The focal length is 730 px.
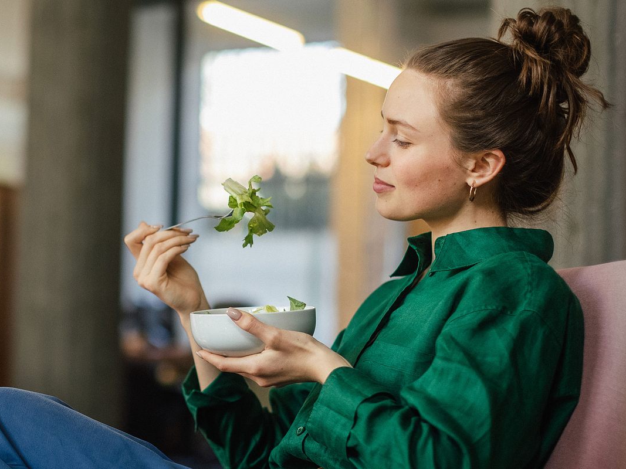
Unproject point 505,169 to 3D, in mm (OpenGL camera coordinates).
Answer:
(319, 108, -1201)

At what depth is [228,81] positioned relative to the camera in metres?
7.05

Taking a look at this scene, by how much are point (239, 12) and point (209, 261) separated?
11.2 feet

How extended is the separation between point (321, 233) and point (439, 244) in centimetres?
570

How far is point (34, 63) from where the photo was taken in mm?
3166

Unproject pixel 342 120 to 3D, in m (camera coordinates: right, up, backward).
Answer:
(0.19, 0.74, -4.72)

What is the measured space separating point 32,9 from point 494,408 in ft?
9.74

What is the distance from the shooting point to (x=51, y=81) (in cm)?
313

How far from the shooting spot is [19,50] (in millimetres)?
5254

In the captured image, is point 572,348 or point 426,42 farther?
point 426,42

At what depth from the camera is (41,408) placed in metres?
1.11

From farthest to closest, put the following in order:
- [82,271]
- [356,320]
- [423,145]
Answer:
1. [82,271]
2. [356,320]
3. [423,145]

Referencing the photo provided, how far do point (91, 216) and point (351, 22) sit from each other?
8.00 ft

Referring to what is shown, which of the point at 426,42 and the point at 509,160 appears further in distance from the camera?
the point at 426,42

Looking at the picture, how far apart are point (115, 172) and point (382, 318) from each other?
2.26 metres

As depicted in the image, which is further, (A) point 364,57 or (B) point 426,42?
(B) point 426,42

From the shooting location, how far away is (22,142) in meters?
5.07

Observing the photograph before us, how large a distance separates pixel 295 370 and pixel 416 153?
0.41 meters

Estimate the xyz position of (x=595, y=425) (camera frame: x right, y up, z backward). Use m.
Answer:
(0.38, -0.25, -0.96)

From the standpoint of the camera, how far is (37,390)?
3.16 m

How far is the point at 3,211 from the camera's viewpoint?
15.4ft

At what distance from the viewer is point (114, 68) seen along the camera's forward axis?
3.17 m

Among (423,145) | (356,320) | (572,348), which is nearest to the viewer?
(572,348)
